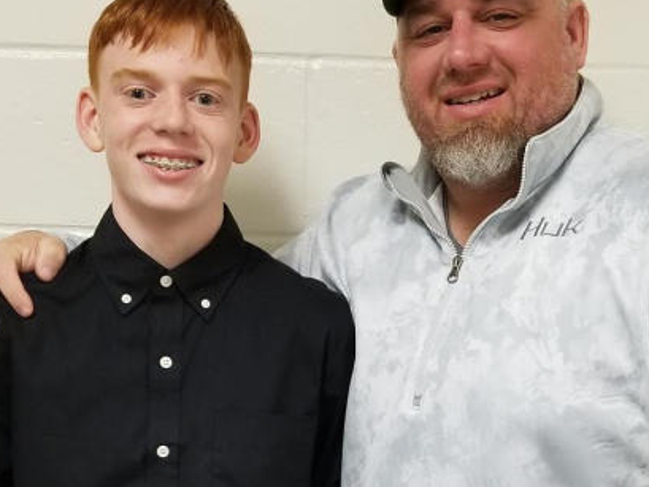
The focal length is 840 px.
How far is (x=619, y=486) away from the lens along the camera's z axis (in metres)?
0.96

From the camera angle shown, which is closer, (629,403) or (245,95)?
(629,403)

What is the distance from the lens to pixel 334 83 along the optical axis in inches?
53.8

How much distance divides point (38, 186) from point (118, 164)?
390 mm

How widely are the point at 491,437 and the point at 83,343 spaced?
1.69 ft

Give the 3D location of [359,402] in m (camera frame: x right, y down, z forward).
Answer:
(0.05, 0.20, 1.09)

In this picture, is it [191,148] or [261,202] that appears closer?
[191,148]

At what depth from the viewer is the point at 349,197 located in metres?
1.28

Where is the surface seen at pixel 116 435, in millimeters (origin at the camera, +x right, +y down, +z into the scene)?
(-255, 236, 1048)

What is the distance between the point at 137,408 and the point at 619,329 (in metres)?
0.59

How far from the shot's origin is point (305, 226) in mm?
1426

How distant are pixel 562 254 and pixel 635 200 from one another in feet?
0.35

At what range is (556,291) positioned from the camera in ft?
3.25

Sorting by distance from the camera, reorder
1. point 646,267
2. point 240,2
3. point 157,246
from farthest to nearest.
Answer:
point 240,2 > point 157,246 > point 646,267

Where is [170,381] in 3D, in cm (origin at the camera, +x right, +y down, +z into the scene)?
(-19, 17, 106)

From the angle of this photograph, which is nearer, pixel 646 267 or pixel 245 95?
pixel 646 267

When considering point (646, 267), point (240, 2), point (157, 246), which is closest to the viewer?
point (646, 267)

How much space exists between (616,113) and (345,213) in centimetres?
49

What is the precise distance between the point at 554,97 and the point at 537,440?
43 cm

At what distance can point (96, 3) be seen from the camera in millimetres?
1330

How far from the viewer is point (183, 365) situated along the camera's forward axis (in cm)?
107

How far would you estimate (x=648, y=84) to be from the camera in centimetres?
135

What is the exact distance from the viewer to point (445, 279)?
108cm
